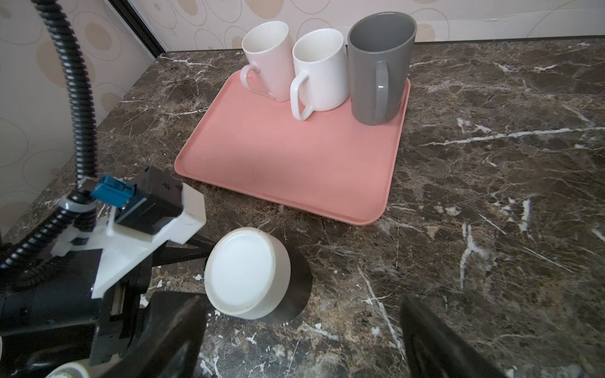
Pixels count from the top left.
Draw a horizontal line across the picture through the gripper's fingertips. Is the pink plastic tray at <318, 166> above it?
Yes.
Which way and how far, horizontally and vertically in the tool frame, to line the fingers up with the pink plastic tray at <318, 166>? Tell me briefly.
Move the gripper 28 mm right and 34 mm down.
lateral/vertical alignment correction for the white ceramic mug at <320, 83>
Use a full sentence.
Depth aside, aligning with the white ceramic mug at <320, 83> needs a move of 32 mm right and 74 mm up.
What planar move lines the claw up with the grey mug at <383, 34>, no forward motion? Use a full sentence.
In its own frame, the gripper should go toward the grey mug at <383, 34> by 112 mm right and 130 mm up.
